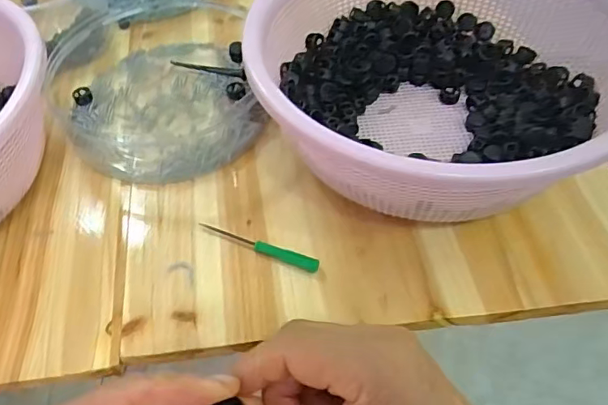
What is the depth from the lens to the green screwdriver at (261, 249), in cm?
39.1
